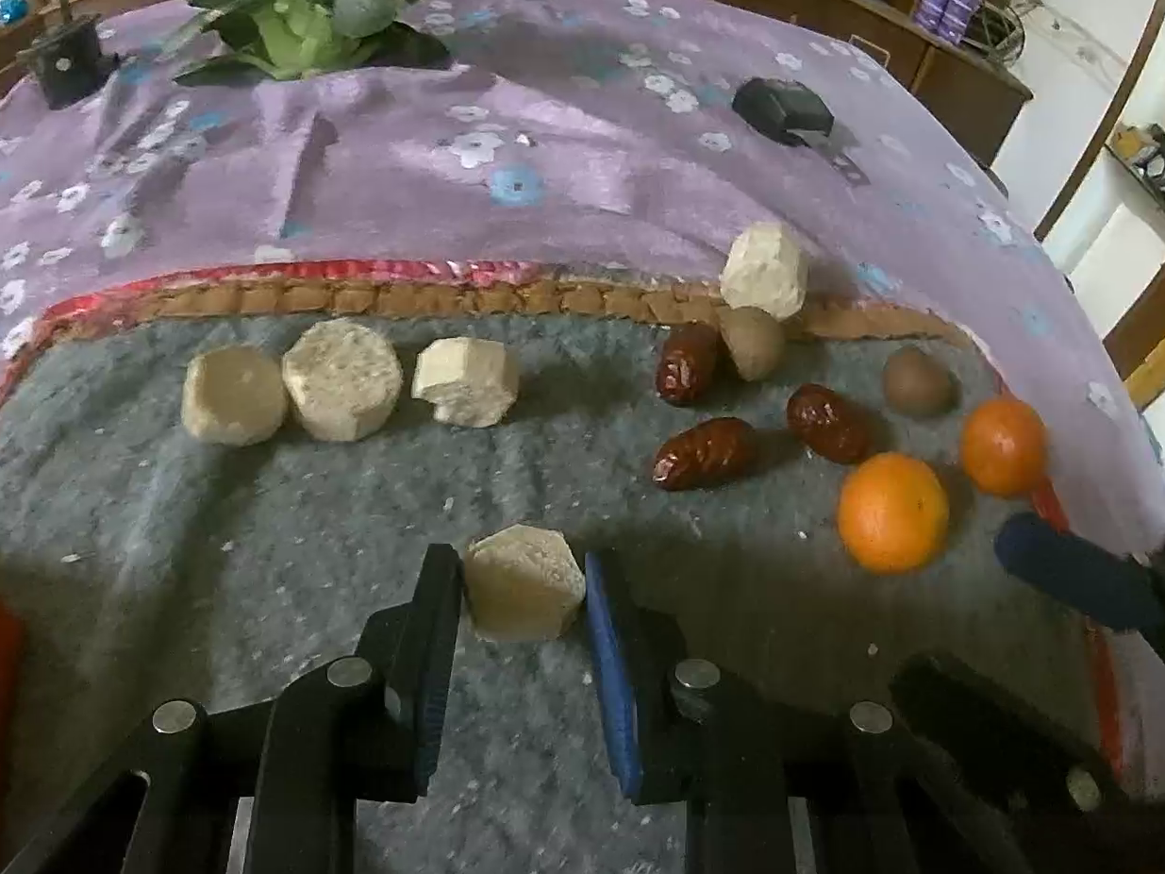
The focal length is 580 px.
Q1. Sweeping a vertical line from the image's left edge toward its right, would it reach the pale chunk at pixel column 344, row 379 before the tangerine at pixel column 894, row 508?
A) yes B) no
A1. A) yes

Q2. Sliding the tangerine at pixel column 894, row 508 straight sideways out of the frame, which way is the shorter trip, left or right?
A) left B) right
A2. B) right

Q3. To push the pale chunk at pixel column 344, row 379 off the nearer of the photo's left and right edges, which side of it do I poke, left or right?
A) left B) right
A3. B) right

